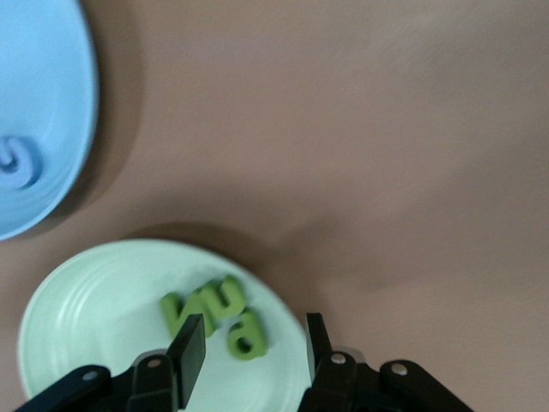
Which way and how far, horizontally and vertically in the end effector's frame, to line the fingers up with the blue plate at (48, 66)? 12.1 cm left; 13.8 cm up
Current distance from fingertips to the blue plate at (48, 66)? Approximately 18.9 cm
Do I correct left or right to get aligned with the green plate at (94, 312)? Left
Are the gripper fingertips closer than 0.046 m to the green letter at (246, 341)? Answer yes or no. No
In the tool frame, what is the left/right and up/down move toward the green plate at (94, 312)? 11.4 cm left; 2.0 cm down
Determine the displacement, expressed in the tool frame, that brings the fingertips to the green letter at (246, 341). 0.8 cm left; 3.3 cm down; 4.9 cm forward
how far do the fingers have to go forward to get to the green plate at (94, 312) Approximately 6.2 cm
